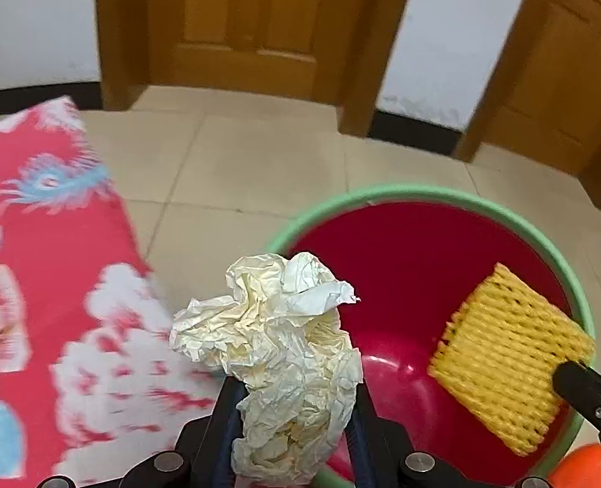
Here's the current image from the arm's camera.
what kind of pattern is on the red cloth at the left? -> white flowers and blue feathery shapes
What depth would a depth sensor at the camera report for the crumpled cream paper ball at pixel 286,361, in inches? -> Roughly 4.1 inches.
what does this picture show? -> a black gripper holds a crumpled piece of cream paper near a red tub with a green rim and a yellow woven-looking thing in it, next to a red floral cloth on a tiled floor.
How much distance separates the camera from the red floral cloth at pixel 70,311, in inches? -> Roughly 6.6 inches.
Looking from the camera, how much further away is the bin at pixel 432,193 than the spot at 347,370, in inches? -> Roughly 7.4 inches.
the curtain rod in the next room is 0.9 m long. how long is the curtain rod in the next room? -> 0.9 m
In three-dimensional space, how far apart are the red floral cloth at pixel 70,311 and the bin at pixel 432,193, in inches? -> Roughly 10.5 inches.
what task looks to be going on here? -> moving crumpled paper with a gripper, maybe into or out of the tub
